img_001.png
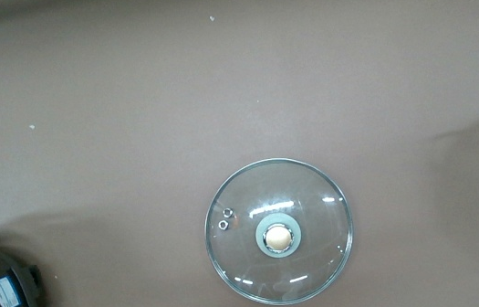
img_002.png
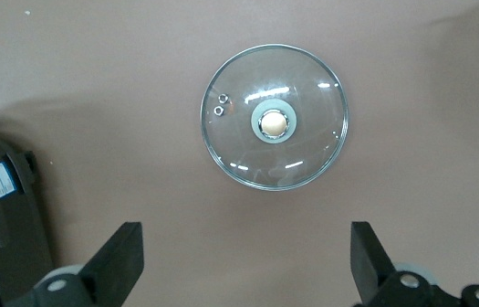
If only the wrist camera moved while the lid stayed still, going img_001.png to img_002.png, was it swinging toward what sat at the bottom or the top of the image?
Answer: the bottom
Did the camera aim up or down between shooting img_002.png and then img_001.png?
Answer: up
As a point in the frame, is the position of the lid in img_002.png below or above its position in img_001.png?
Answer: above
